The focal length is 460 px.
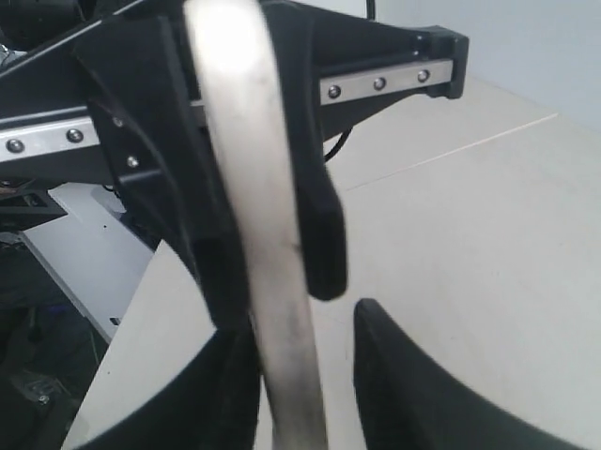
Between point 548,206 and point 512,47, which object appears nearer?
point 548,206

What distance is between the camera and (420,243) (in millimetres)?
553

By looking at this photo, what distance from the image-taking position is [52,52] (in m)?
0.126

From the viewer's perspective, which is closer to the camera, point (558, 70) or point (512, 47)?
point (558, 70)

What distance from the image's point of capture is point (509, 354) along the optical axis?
14.90 inches

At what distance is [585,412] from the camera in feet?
1.045

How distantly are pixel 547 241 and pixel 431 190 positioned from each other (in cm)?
19.4

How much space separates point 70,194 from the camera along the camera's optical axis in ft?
4.212

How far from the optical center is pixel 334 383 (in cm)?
41.6

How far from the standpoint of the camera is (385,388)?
83 mm

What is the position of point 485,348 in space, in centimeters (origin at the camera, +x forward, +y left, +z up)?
(39.2, -15.7, -11.9)

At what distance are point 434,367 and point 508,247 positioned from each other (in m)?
0.450

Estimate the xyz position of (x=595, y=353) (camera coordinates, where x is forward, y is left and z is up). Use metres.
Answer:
(0.353, -0.224, -0.112)

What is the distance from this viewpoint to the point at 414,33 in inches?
6.21

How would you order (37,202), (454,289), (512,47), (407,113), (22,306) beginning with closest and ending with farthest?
(454,289) < (512,47) < (407,113) < (37,202) < (22,306)

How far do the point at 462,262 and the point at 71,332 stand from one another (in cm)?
194.1

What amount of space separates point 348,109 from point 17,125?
0.101 meters

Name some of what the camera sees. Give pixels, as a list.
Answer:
- handle (282,308)
